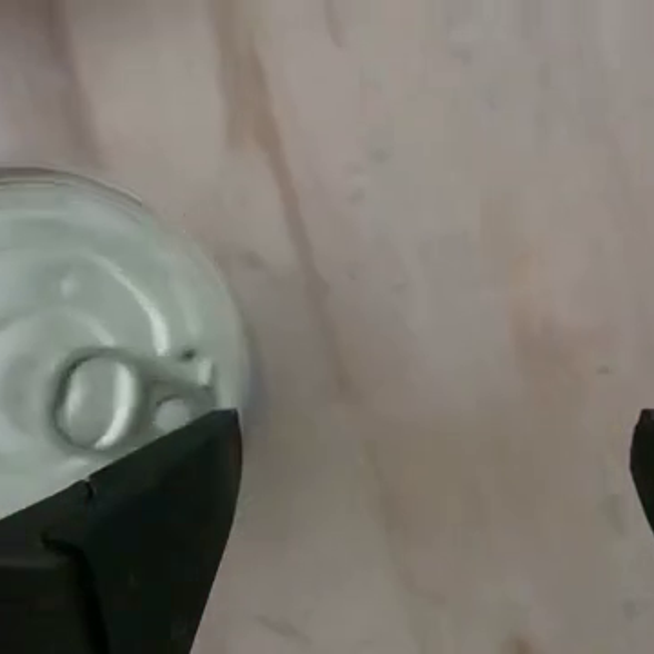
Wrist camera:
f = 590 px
To aim at the pull-tab lid, where should the TCP go, across and up or down? Measure in cm. No need to be exact. Spell it out.
ten centimetres left and two centimetres up
How far does the hand have to reach forward to get level with the pull-tab lid? Measure in cm. No need to be exact. Spell it out.
five centimetres
